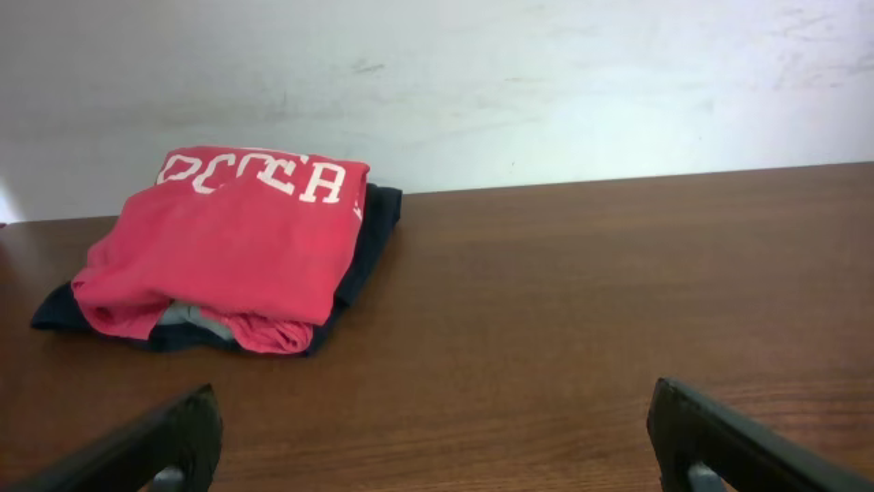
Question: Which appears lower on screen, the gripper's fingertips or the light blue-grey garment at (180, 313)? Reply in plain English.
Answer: In the 2D image, the gripper's fingertips appear lower than the light blue-grey garment at (180, 313).

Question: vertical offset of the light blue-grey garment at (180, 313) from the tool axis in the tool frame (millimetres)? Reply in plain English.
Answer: The up/down move of the end effector in its own frame that lines it up with the light blue-grey garment at (180, 313) is 125mm down.

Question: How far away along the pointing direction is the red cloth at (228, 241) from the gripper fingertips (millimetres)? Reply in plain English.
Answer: 244mm from the fingertips.

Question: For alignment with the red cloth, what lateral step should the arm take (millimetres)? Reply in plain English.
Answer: 165mm to the left to line up with the red cloth.

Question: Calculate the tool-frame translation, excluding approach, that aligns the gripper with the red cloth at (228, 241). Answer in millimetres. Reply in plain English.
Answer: Aligning the claw with the red cloth at (228, 241) in the tool frame takes 165mm to the left and 78mm down.

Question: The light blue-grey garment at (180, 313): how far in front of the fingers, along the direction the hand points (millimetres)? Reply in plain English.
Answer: Around 213mm forward.

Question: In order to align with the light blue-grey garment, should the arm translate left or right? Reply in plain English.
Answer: My answer: left.

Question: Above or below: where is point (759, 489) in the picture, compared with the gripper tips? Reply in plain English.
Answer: In the picture, point (759, 489) is below the gripper tips.

